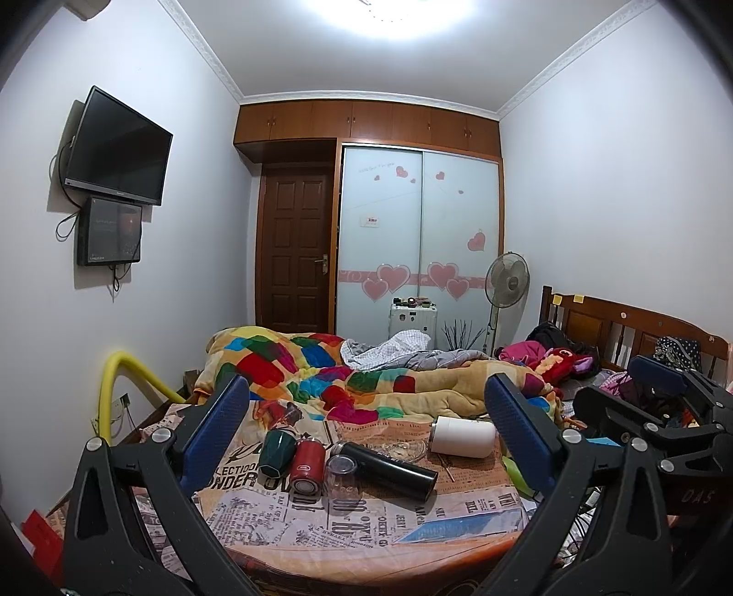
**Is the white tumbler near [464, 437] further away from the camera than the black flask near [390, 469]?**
Yes.

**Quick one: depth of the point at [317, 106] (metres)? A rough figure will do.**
2.13

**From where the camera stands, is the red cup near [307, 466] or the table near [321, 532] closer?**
table

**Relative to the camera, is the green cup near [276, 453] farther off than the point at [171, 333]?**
No.

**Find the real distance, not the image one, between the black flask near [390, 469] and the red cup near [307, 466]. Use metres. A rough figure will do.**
0.15

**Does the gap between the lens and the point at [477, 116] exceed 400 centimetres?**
No.

